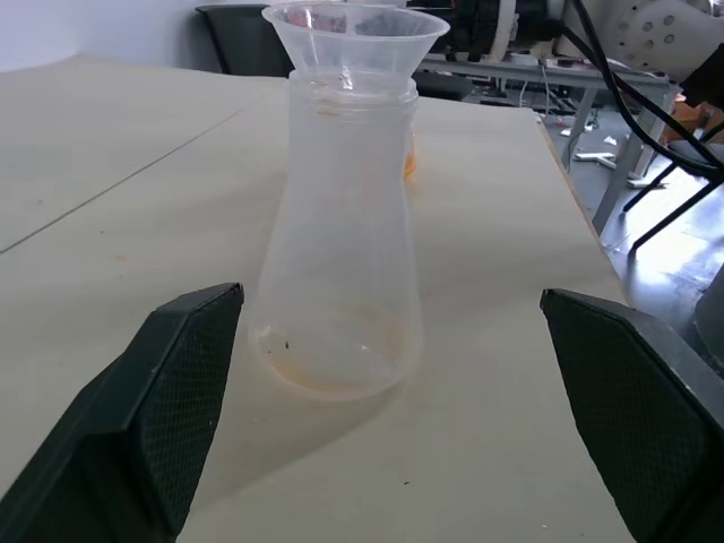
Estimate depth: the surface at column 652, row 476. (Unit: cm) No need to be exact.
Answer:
7 cm.
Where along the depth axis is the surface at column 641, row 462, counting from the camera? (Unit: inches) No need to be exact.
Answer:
3 in.
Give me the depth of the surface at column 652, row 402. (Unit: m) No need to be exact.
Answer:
0.07 m.
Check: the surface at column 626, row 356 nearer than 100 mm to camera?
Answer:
Yes.
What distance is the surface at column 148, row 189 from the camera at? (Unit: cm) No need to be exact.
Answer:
35 cm.
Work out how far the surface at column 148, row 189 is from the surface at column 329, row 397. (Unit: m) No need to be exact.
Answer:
0.25 m.
